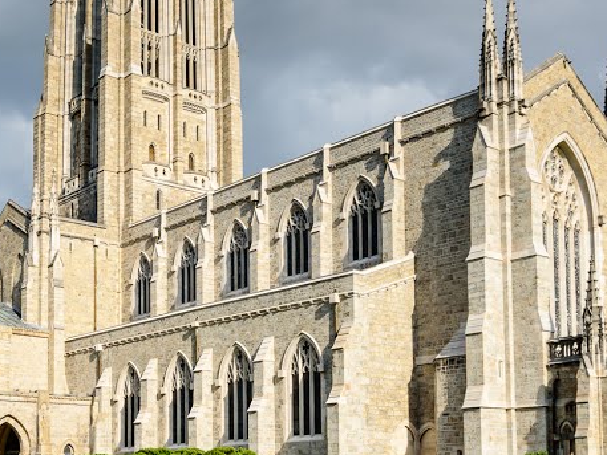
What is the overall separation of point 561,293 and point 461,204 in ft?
17.5

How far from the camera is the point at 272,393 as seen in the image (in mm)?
42829

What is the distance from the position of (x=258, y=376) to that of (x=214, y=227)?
12753 mm

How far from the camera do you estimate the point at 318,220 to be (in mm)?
47364

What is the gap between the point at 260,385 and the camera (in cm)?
4290

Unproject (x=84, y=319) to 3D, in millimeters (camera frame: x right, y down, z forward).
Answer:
(-11669, 4897, 58709)

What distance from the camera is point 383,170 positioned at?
1771 inches

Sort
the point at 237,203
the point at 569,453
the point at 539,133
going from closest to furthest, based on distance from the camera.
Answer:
the point at 569,453, the point at 539,133, the point at 237,203

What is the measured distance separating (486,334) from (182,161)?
105ft

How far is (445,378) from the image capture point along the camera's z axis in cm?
3923

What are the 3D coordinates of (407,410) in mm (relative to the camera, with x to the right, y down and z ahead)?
(3707, 6627, 41095)

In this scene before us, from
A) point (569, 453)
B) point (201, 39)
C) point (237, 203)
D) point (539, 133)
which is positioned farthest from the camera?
point (201, 39)

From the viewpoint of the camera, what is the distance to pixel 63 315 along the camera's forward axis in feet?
187

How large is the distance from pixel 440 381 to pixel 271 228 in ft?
45.8

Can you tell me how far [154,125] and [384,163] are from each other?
24.6 meters

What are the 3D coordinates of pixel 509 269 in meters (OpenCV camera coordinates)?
(6.98, 1.44, 39.00)

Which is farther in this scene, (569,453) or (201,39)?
(201,39)

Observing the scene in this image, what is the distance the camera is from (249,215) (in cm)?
5248

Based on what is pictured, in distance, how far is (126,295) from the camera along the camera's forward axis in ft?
198

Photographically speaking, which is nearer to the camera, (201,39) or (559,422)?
(559,422)

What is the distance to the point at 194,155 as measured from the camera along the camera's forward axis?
67.4 metres

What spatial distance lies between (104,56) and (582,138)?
3106 centimetres

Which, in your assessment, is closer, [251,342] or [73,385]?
[251,342]
